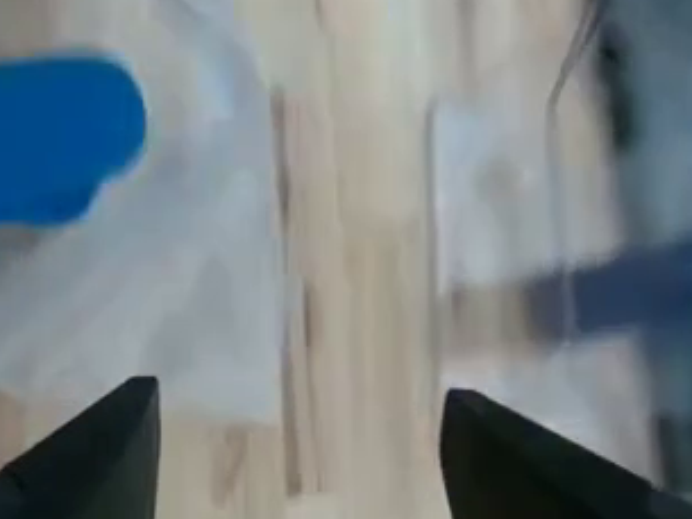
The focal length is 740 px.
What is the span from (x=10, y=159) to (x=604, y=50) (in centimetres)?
57.2

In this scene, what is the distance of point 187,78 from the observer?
33.1cm

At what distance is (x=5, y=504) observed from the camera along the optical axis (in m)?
0.062

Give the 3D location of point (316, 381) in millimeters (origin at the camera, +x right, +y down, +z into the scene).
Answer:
(-15, 58, 346)

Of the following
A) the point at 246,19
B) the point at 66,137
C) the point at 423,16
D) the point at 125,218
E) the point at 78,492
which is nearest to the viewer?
the point at 78,492

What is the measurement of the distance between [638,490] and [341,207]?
312mm

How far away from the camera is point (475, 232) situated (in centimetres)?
46.4

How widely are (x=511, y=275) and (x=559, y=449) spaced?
1.321 feet

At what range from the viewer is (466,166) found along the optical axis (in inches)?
18.53

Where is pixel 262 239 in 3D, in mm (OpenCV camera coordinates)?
(-40, -9, 341)

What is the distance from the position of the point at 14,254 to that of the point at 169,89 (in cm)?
10.8

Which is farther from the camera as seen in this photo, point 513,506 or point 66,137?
point 66,137

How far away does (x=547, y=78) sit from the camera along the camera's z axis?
0.574 metres

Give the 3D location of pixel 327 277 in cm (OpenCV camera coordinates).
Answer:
(-1.0, 0.9, 36.6)

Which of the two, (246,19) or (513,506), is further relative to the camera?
(246,19)

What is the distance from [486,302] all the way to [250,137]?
0.187 meters

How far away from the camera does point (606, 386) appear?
0.540 m

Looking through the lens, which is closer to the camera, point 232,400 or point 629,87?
point 232,400

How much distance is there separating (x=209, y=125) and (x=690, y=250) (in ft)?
0.899

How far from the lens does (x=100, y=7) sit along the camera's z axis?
12.01 inches

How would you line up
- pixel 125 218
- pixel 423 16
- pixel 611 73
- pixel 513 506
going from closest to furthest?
1. pixel 513 506
2. pixel 125 218
3. pixel 423 16
4. pixel 611 73

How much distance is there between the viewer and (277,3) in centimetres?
38.4

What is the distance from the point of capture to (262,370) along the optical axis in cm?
32.4
